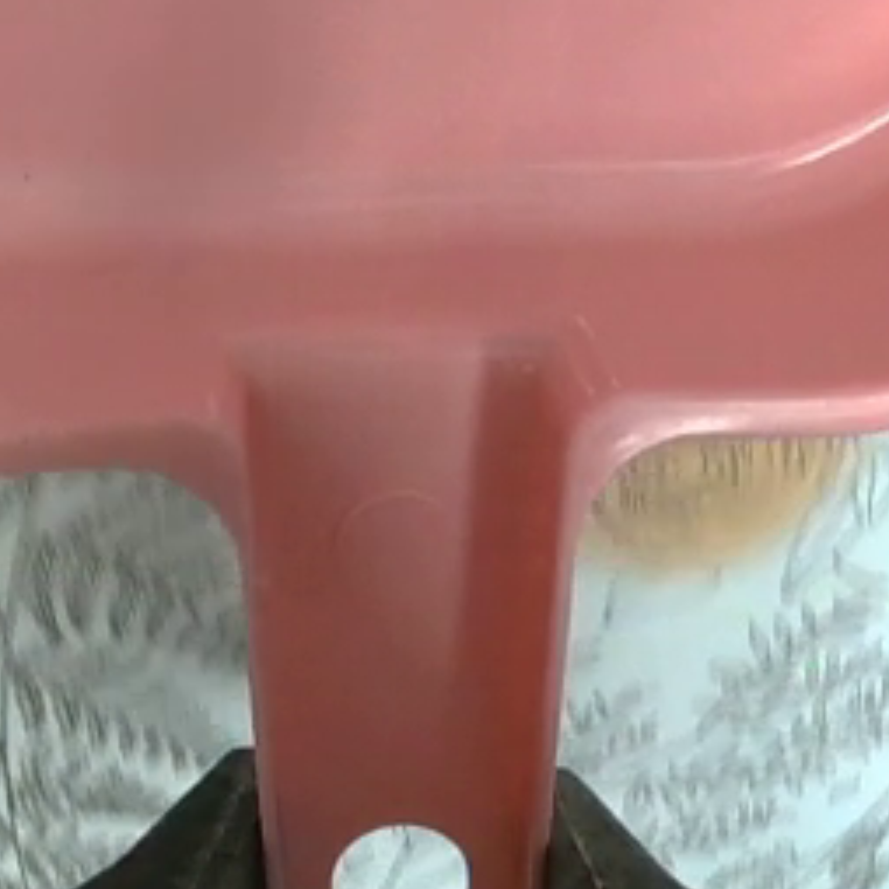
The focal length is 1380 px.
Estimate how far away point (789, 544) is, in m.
0.178
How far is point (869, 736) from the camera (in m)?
0.213
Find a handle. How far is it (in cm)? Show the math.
Location: (411, 516)
Edges: (259, 762), (550, 752)
Span in pixels = sqrt((550 - 259)^2 + (762 - 752)^2) = 291 px
Physical span ≈ 2.6 cm
Distance = focal length * physical span / span in pixels = 1380 * 2.6 / 291 = 12.3 cm
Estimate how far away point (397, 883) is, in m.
0.225
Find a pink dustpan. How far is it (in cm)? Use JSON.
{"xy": [362, 155], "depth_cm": 12.0}
